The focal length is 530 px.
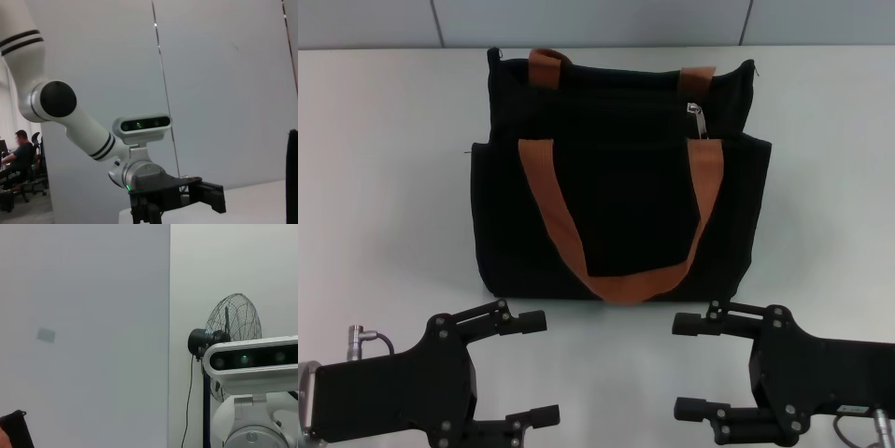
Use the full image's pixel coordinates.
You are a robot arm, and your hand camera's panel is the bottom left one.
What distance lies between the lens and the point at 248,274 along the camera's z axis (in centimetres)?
242.6

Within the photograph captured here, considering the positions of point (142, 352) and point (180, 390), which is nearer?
point (142, 352)

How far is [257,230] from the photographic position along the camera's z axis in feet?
7.944

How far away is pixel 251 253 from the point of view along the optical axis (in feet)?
7.957

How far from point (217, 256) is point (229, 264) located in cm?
6.3

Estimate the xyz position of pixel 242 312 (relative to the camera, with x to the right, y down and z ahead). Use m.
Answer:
(0.421, -0.108, 2.408)

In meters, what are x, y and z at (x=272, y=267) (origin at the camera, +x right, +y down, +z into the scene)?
(0.556, -0.307, 2.416)

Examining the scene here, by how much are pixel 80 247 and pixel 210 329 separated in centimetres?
159.1

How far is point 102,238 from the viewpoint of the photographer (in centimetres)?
86.6

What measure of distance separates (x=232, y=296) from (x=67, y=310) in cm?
163.3

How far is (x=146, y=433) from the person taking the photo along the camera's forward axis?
852mm

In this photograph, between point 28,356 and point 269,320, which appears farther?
point 269,320

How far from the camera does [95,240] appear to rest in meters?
0.867

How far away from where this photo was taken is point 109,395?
85.9 centimetres

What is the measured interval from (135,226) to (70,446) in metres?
0.374

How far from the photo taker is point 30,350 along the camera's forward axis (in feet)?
2.856

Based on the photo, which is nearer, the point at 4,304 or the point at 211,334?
the point at 4,304
